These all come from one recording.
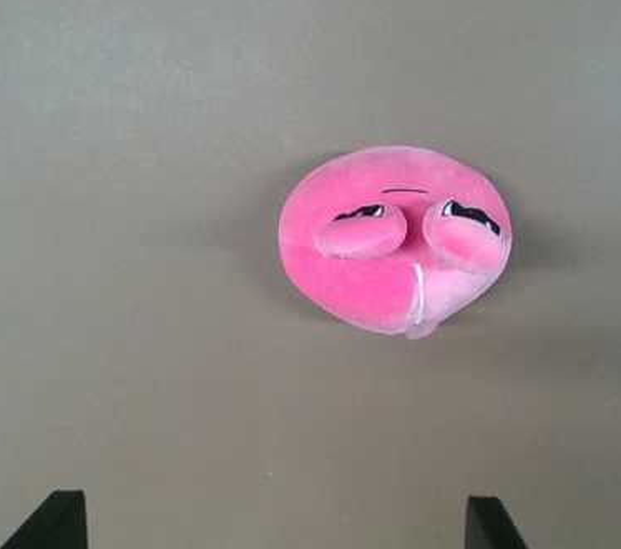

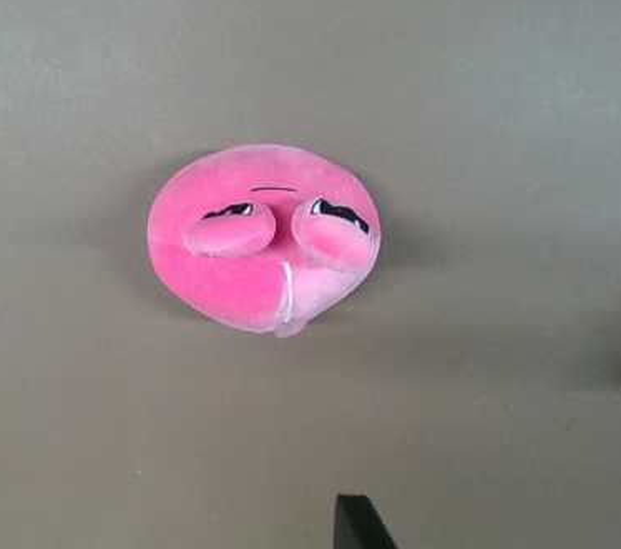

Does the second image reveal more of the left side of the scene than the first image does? no
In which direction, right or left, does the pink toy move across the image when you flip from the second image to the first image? right
